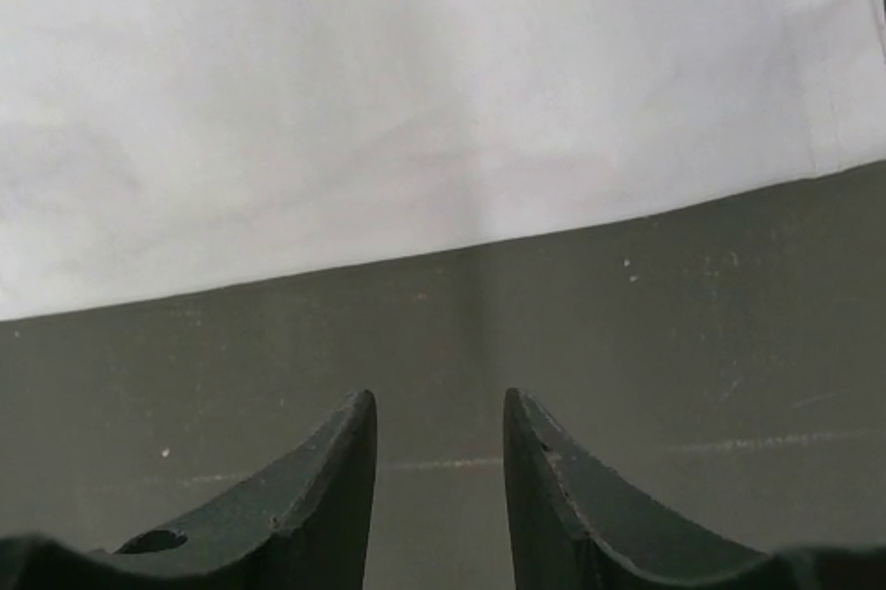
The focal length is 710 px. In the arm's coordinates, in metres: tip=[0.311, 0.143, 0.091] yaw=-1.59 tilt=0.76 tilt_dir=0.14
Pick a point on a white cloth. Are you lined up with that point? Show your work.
White cloth: at (165, 80)
Going straight down, the gripper lands at: (476, 339)
Offset right in the picture ≈ -0.100 m
Offset up in the picture ≈ 0.081 m
Picture right, in the arm's axes = (cos(yaw), sin(yaw)) = (cos(-1.59), sin(-1.59)) = (-0.019, -1.000)
Picture up, in the arm's axes = (-sin(yaw), cos(yaw)) = (1.000, -0.019)
Move = offset right × picture right + offset up × picture up = -0.100 × (-0.019, -1.000) + 0.081 × (1.000, -0.019) = (0.083, 0.098) m
Goal = tip + move = (0.311, 0.143) + (0.083, 0.098) = (0.394, 0.241) m
Length of the move = √(0.083² + 0.098²) = 0.128 m
Lined up (within 0.02 m)? 0.128 ≥ 0.02, so no
